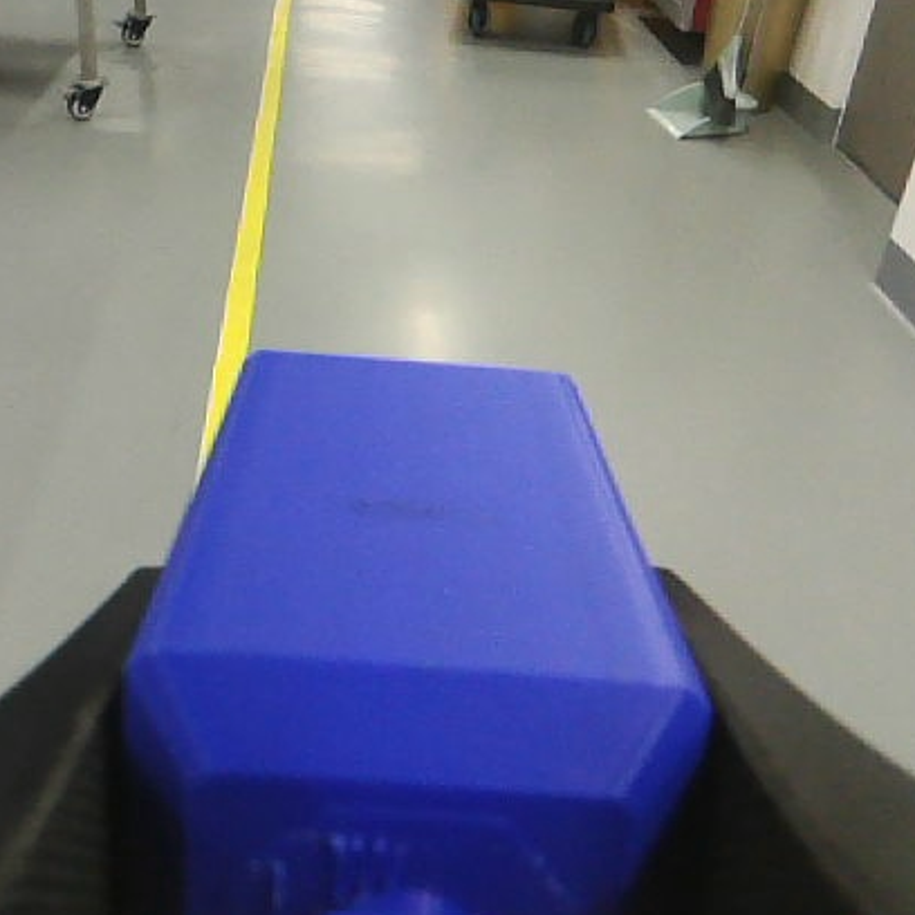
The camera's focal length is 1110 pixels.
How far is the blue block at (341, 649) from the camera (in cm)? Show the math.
Real size ≈ 4.6 cm
Edge pixels: (135, 649), (687, 649)
Size in the image = 687 − 135 = 552 px
Distance = focal length × real size ÷ size in the image = 1110 × 4.6 ÷ 552 = 9.2 cm
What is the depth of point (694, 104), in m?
3.583
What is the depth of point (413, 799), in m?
0.085
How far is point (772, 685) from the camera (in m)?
0.096
